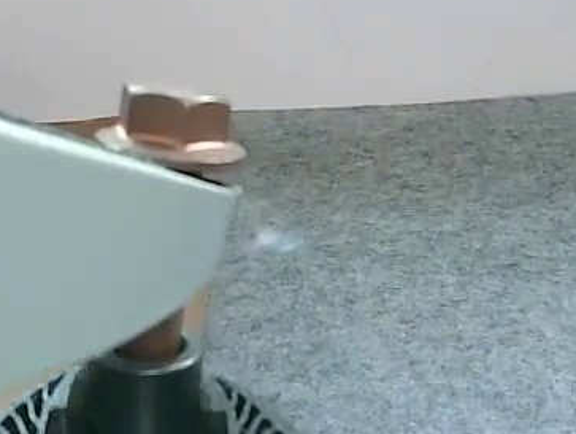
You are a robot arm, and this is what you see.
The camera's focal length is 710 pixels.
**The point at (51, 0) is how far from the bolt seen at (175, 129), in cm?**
about 36.6 centimetres

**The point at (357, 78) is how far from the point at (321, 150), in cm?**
about 5.7 centimetres

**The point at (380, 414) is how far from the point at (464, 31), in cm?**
about 24.3 centimetres

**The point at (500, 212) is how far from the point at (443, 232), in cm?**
about 3.2 centimetres

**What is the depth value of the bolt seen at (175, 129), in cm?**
about 9.6 centimetres

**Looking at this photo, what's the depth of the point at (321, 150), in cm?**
about 41.5 centimetres

